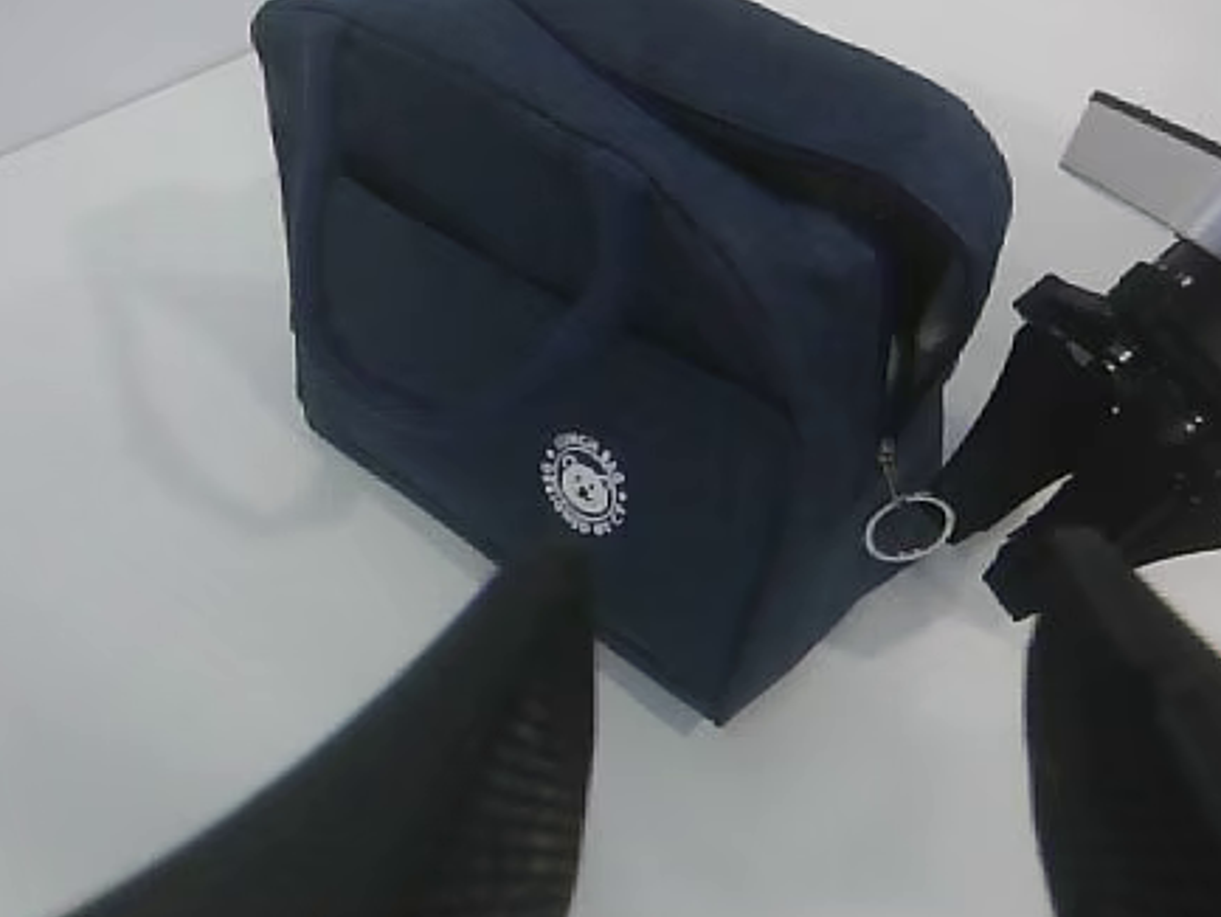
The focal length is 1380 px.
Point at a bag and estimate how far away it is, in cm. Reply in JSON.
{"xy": [592, 260], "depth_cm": 38.7}
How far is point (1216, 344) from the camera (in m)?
0.40
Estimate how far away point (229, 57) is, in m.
0.72
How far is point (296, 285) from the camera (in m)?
0.45
